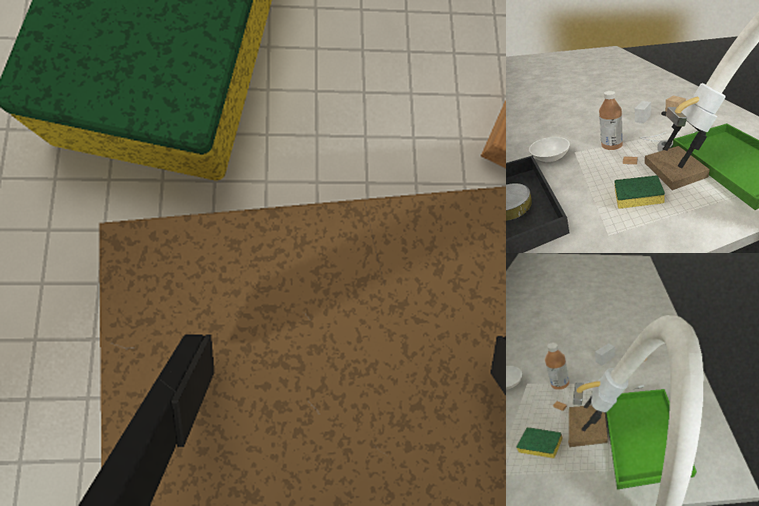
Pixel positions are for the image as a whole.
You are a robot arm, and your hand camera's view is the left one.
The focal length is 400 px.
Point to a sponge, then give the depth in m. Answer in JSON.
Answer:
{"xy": [136, 78], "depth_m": 0.130}

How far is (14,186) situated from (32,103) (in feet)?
0.132

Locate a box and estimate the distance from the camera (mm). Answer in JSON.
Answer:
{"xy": [330, 351], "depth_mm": 112}

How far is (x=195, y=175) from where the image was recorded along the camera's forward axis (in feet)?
0.492

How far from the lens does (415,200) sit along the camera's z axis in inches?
4.61

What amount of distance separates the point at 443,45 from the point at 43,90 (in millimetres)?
146

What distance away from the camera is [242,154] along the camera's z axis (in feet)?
0.503

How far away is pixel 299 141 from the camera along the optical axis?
15.2 centimetres

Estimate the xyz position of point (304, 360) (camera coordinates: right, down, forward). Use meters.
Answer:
(0.015, 0.031, 0.112)

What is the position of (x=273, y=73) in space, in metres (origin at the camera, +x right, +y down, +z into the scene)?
(0.009, -0.071, 0.158)

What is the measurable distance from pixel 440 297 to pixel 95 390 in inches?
4.57

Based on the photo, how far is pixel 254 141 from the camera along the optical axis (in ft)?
0.505

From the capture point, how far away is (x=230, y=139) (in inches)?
5.83

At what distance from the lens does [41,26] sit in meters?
0.137

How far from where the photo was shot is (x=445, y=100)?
0.148m
